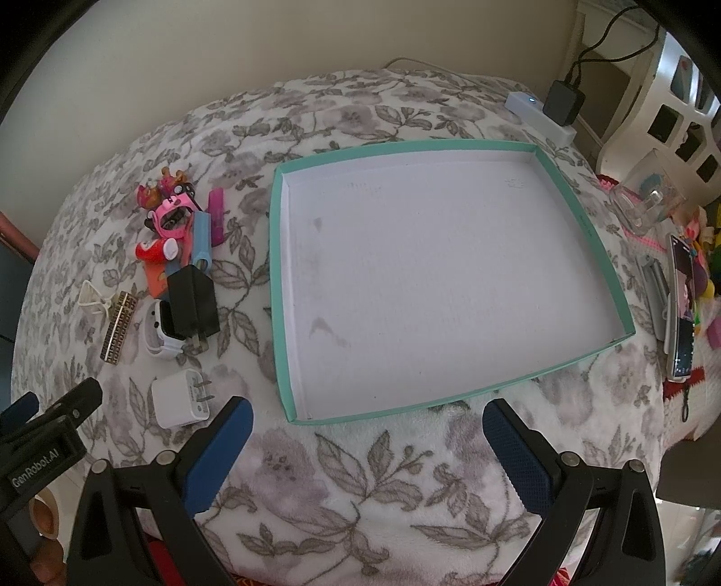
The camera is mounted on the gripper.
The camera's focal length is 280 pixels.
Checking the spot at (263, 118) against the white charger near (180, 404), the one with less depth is the white charger near (180, 404).
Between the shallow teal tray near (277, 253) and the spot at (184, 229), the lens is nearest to the shallow teal tray near (277, 253).
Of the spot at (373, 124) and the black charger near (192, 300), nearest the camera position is the black charger near (192, 300).
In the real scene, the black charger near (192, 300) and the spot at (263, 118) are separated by 310 mm, point to point.
